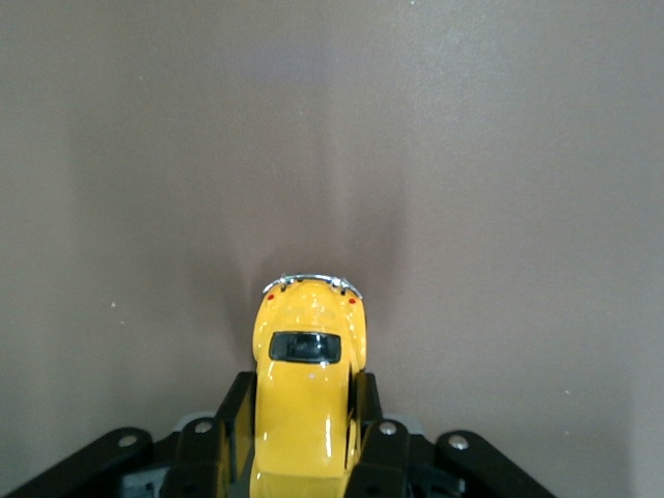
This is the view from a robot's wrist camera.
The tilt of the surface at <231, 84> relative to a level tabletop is 0°.
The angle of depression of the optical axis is 84°.
